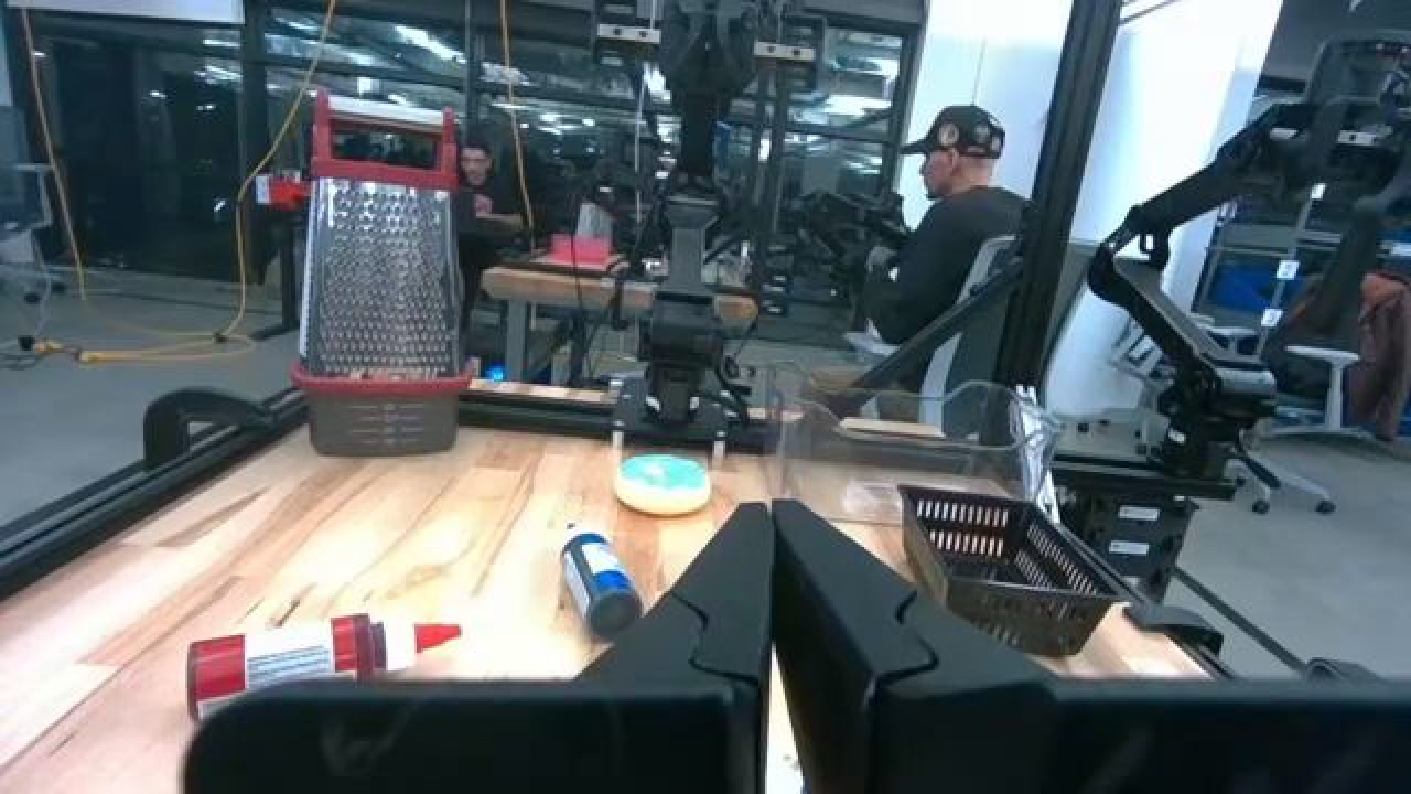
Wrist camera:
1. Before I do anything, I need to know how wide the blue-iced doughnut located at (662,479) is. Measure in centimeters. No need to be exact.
8 centimeters
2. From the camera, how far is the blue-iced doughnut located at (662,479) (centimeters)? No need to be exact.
61 centimeters
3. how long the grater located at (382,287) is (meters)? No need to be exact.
0.31 meters
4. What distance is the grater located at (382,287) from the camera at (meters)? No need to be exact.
0.62 meters
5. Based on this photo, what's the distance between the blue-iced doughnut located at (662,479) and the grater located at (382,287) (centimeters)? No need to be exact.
30 centimeters
